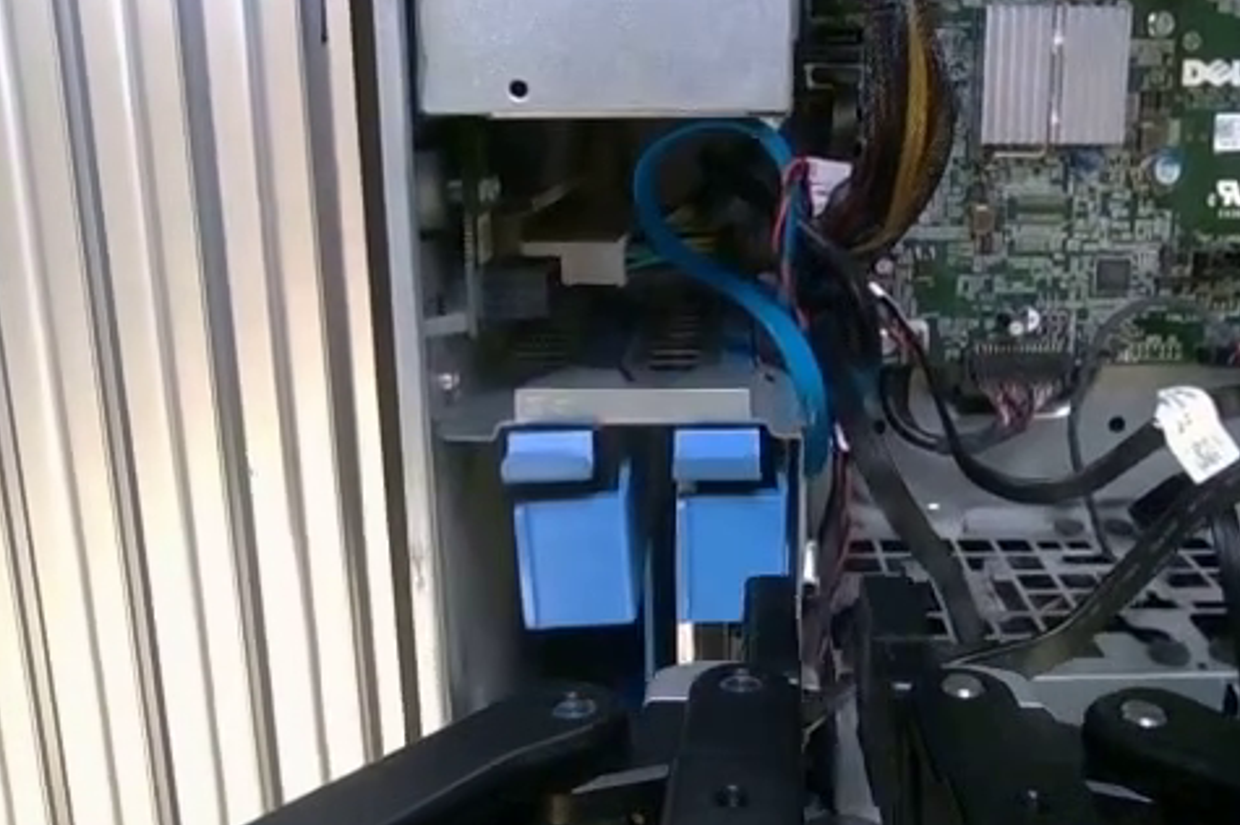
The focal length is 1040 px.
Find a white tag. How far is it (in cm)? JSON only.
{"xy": [1189, 416], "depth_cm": 22.4}
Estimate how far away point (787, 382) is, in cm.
22.7
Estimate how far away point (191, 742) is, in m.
0.380
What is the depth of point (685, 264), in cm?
24.9
